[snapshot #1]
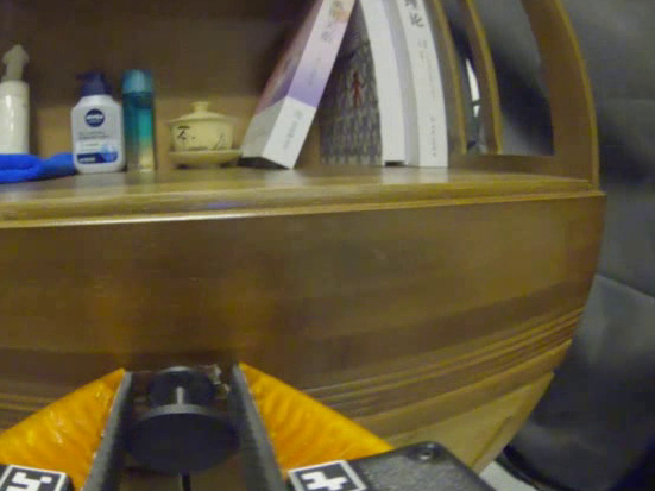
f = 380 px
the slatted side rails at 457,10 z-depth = 305 millimeters
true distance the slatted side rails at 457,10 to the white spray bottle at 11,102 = 524 millimeters
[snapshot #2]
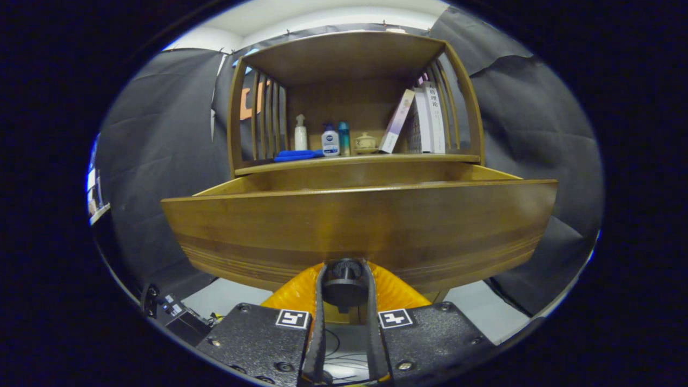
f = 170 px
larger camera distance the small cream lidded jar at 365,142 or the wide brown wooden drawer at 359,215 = The small cream lidded jar
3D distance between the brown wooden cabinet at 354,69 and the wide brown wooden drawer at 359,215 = 640 millimeters
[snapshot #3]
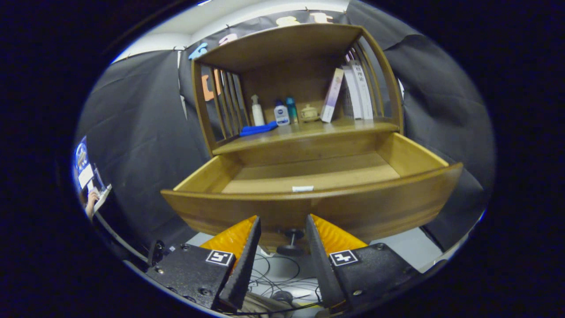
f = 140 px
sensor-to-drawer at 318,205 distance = 141 millimeters
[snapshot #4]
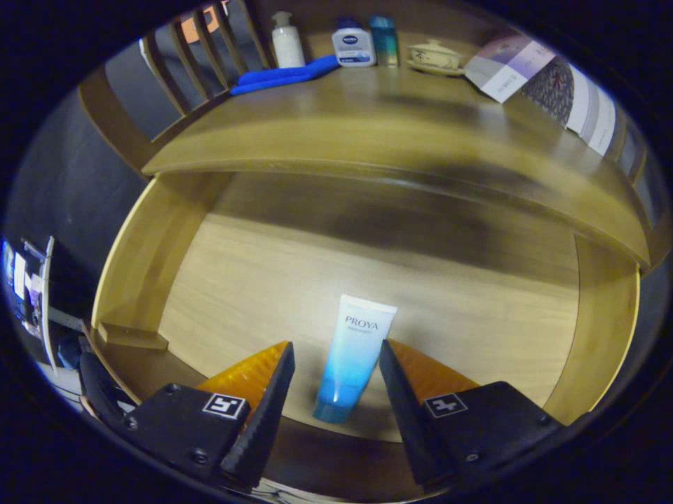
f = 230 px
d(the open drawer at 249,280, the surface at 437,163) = 201 millimeters
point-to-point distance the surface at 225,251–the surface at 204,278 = 44 millimeters
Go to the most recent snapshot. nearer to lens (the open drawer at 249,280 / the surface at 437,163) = The surface at 437,163
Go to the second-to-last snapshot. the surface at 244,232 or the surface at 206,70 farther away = The surface at 206,70
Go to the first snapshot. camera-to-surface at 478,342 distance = 198 millimeters
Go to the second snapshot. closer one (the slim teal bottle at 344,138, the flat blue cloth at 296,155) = The flat blue cloth
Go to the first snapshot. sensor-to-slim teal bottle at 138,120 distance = 379 millimeters
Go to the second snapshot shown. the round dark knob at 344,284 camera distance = 98 millimeters
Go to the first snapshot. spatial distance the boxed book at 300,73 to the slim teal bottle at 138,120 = 213 millimeters
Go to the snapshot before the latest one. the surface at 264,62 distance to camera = 492 millimeters
